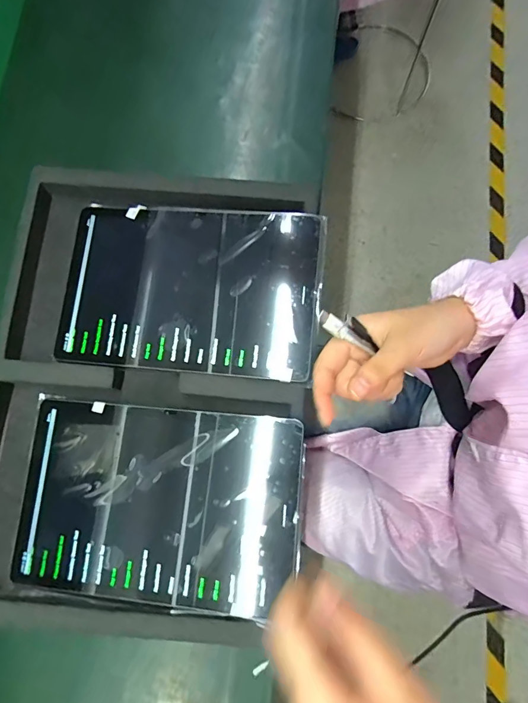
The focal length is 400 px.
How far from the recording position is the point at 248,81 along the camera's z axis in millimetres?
469

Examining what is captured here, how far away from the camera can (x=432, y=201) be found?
48.55 inches

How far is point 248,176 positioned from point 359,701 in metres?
0.461

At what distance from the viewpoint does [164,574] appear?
0.351m

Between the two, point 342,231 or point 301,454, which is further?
point 342,231

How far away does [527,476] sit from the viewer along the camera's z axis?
10.63 inches

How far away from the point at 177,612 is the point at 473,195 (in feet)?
4.468

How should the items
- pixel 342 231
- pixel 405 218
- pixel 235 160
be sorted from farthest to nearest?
pixel 405 218 > pixel 342 231 > pixel 235 160

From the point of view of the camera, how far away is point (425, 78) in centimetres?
128.8

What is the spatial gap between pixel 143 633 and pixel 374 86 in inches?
66.16

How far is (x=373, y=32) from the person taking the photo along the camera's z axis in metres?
1.367

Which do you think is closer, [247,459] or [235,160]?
[247,459]

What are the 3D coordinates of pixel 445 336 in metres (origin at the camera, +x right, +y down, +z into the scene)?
(0.140, -0.011, 0.307)

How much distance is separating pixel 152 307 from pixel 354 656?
31.9 centimetres

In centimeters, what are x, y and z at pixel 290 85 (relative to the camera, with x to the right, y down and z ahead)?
(3.1, -31.7, 47.2)

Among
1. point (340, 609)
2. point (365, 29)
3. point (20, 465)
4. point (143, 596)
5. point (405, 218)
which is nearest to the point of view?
point (340, 609)

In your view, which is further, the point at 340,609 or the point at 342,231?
the point at 342,231

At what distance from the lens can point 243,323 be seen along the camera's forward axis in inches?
15.17

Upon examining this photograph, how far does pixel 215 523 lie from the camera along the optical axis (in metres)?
0.352

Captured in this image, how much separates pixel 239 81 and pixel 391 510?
0.564 metres

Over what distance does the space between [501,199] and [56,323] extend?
1.346m

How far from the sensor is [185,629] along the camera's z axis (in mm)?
338

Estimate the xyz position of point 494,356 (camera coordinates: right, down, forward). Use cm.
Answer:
(17.7, 0.4, 30.5)
